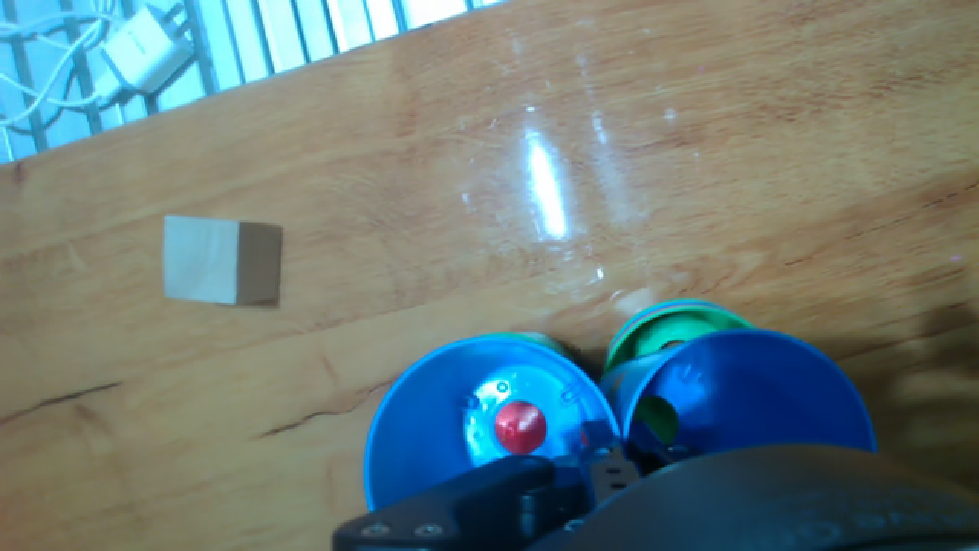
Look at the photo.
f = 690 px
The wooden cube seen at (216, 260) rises 5.3 centimeters from the table.
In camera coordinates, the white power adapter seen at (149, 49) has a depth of 43.8 centimeters.
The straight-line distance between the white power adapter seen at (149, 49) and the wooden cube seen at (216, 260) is 14.9 centimeters.
